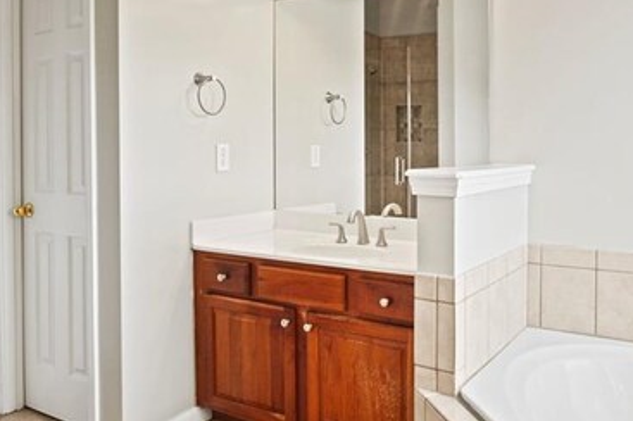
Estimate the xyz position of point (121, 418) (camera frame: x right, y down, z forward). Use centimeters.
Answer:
(-72, 77, 244)

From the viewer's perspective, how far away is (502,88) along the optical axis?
7.78ft

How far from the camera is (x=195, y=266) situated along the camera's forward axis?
2.69 metres

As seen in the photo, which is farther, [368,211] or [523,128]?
[368,211]

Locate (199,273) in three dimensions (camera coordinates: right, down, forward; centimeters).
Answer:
(-49, 26, 269)

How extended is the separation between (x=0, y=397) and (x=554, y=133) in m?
2.66

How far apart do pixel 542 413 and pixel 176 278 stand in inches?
59.5

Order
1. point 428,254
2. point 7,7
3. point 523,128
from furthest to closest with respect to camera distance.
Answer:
point 7,7, point 523,128, point 428,254

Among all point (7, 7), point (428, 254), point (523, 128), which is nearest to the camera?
point (428, 254)

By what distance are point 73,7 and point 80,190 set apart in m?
0.77

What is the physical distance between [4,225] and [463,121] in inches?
81.9

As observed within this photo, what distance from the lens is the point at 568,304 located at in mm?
2315

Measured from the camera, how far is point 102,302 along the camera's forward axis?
247 cm

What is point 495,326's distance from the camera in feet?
6.98

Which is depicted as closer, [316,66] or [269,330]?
[269,330]

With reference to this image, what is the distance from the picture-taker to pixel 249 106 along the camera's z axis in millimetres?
2914

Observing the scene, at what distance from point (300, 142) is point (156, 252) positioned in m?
0.89

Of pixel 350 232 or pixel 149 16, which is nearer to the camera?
pixel 149 16

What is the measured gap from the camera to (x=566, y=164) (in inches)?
89.4

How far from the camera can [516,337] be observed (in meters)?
2.29

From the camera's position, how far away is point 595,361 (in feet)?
6.81

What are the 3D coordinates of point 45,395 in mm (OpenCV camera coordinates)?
(-1183, 805, 2880)

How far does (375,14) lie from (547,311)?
4.79 feet
